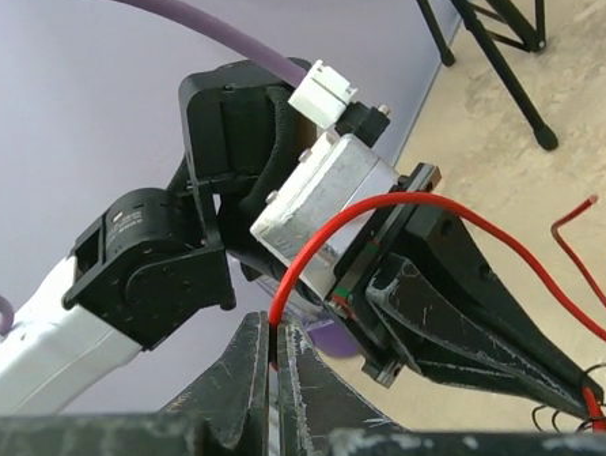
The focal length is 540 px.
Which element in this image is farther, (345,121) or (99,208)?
(99,208)

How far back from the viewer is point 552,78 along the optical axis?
2.101 ft

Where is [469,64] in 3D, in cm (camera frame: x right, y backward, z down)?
(23.1, -76.8, -22.7)

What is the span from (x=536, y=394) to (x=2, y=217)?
1.878ft

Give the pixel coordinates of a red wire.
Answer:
[431, 198]

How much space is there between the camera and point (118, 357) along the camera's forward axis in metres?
0.296

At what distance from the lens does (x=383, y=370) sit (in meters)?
0.276

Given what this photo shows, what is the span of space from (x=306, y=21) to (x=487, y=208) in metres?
0.365

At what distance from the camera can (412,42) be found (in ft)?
2.828

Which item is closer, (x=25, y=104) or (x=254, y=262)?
(x=254, y=262)

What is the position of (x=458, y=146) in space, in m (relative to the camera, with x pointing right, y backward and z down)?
(0.201, -0.709, -0.105)

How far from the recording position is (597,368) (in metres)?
0.447

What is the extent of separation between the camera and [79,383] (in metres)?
0.299

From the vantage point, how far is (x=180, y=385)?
2.345 ft

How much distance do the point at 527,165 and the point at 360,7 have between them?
362 mm

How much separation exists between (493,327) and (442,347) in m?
0.024

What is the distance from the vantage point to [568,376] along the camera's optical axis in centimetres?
23.7

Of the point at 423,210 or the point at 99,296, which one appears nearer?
the point at 423,210
